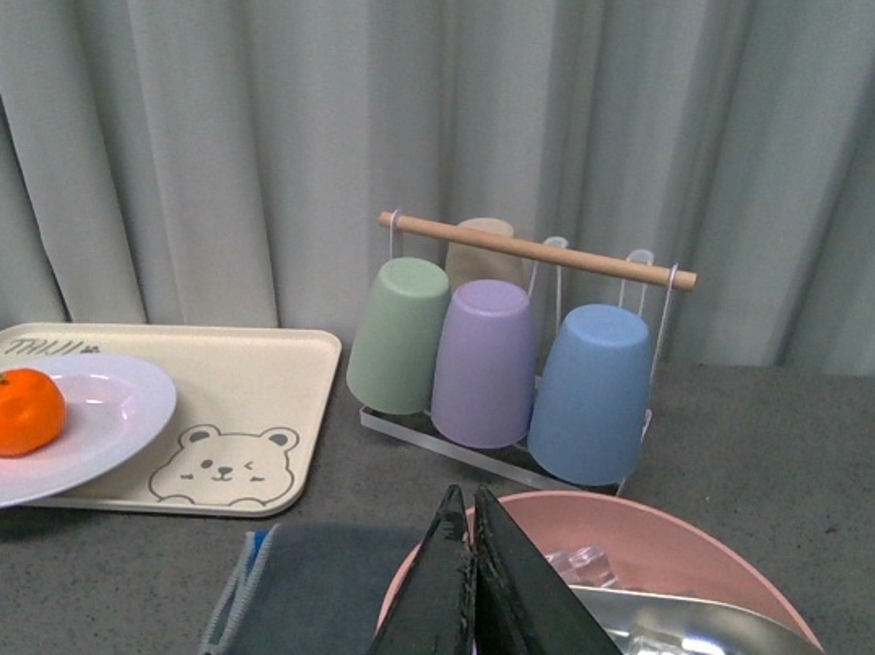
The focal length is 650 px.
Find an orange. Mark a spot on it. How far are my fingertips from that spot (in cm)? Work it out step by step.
Where the fingertips would meet: pixel (448, 502), depth ≈ 10.0 cm
Orange: pixel (12, 410), depth ≈ 51.1 cm
Forward = object depth − fingertip depth = 51.1 − 10.0 = 41.1 cm
Right of the fingertips ≈ -31.4 cm
Down from the fingertips ≈ 2.0 cm
Total distance = √(forward² + right² + down²) = √(41.1² + (-31.4)² + 2.0²) = 51.8 cm
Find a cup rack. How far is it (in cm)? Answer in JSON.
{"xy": [514, 462], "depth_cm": 53.3}
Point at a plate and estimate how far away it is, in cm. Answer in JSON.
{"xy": [121, 399], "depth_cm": 59.6}
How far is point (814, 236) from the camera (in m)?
0.610
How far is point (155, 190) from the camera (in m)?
0.638
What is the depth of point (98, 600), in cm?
42.4
